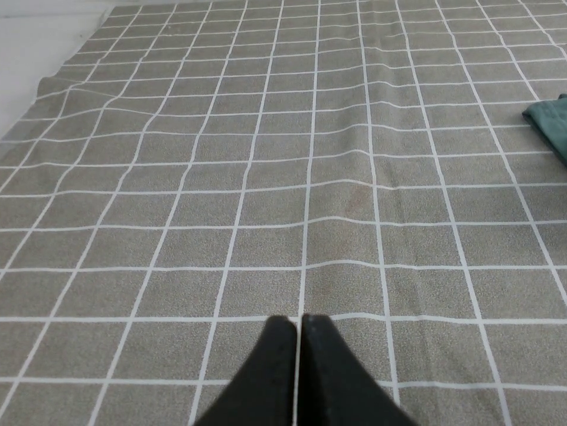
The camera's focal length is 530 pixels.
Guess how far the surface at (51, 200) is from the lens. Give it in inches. 15.7 in
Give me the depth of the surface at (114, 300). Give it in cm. 31.3 cm
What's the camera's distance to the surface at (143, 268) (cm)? 33.3 cm
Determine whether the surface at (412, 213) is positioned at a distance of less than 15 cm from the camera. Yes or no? No
